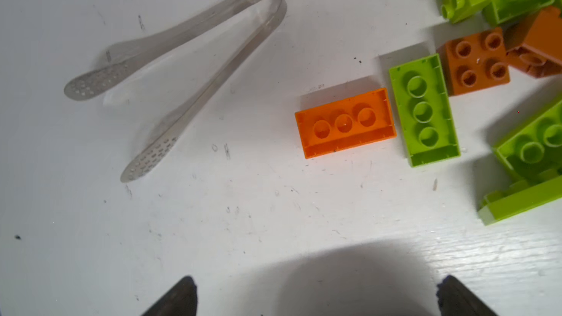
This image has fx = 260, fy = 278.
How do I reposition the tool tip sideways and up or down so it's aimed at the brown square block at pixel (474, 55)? 9.7 centimetres to the right, 6.2 centimetres up
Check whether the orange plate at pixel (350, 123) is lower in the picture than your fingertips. no
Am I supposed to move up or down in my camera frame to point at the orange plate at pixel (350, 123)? up
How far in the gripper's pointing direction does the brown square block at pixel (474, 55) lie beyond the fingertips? 9.8 centimetres
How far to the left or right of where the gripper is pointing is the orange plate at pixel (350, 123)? 2.5 centimetres to the right
